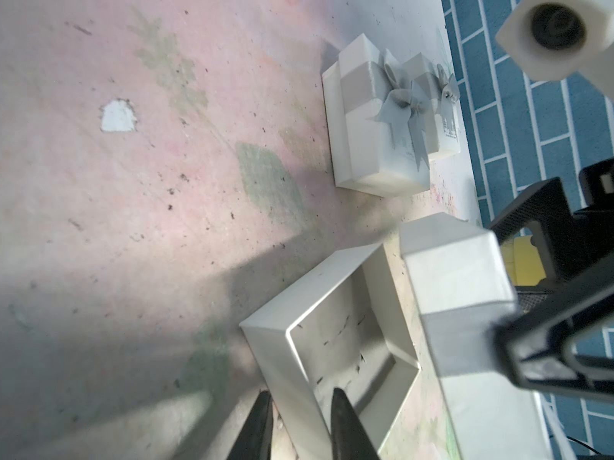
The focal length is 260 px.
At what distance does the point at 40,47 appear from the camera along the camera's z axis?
73 mm

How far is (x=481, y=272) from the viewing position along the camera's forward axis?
0.231ft

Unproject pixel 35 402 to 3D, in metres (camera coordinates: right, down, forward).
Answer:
(-0.066, 0.039, 0.059)

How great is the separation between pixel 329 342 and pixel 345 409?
53 mm

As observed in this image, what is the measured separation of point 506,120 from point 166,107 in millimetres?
580

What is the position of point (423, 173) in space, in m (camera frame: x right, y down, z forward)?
(0.079, -0.035, 0.178)

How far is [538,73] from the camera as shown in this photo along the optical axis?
0.323 ft

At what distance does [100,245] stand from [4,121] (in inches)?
1.38

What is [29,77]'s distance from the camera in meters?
0.070

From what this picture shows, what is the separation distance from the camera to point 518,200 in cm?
13.0

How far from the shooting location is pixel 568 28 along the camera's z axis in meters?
0.087

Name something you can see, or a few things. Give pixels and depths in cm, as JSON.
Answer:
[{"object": "lid", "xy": [459, 295], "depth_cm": 7.2}]

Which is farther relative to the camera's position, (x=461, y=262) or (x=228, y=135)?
(x=228, y=135)

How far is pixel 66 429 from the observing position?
6.1 cm

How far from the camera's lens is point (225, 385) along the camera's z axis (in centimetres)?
9.1

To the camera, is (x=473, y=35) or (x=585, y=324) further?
(x=473, y=35)

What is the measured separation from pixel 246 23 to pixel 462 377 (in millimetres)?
163

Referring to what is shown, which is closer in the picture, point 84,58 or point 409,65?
point 84,58
